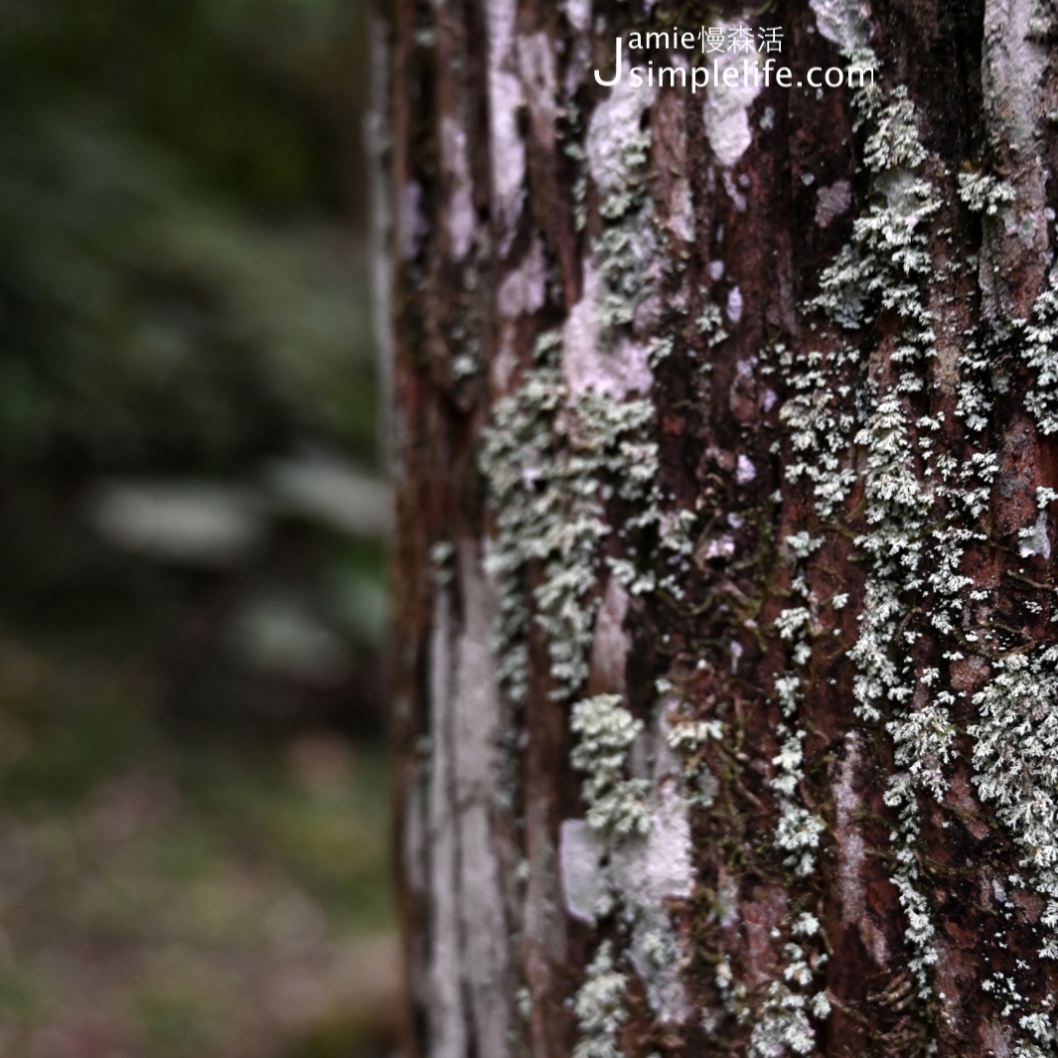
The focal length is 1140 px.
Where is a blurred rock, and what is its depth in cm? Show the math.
Pixel: (181, 522)
Edges: (92, 512), (264, 529)
Size in the image = sqrt((264 - 92)**2 + (529 - 512)**2) = 173 px
Actual size ~ 36.0 cm
Distance from the camera = focal length * actual size / size in the image = 1140 * 36.0 / 173 = 237.2 cm
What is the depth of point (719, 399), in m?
0.583
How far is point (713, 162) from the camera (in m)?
0.577
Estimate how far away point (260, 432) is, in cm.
267.2
